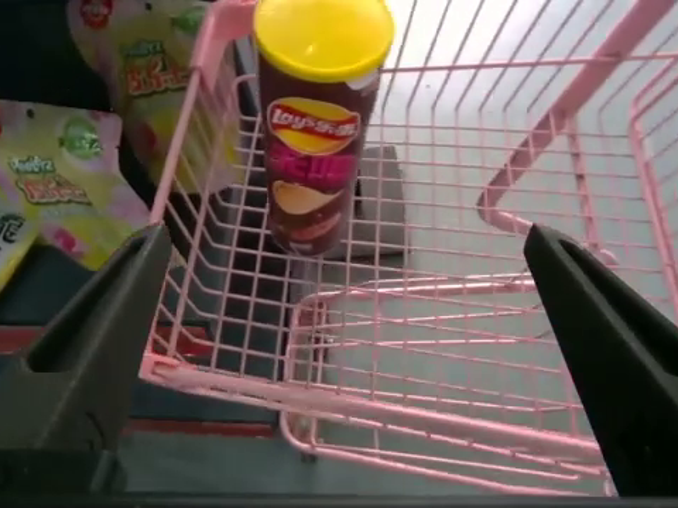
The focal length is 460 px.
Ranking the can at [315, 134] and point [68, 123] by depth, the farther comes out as point [68, 123].
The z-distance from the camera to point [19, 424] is 6.2 centimetres.
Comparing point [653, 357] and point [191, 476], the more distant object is point [191, 476].
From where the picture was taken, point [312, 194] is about 31.4 centimetres away.
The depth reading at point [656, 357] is 8.5 centimetres.
